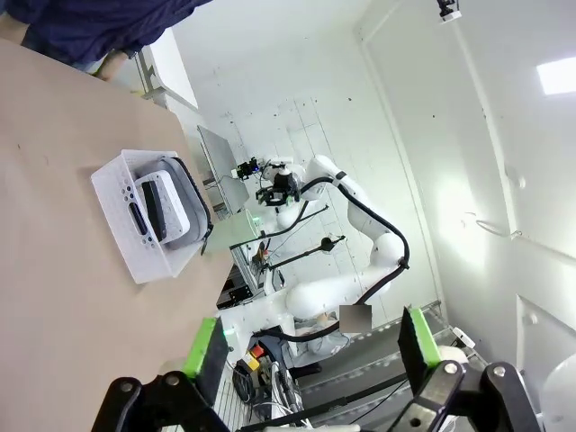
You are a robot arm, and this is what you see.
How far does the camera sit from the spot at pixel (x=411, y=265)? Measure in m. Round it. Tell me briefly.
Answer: Around 3.6 m.
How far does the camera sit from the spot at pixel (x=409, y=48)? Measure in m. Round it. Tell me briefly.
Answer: Around 2.4 m.
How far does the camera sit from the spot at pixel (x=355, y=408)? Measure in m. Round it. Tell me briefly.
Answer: Around 2.4 m.
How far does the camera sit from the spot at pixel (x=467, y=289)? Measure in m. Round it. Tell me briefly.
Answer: Around 3.0 m.
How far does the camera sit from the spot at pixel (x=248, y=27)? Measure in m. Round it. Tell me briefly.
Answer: Around 2.6 m.
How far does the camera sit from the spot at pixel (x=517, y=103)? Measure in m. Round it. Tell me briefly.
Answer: Around 1.5 m.
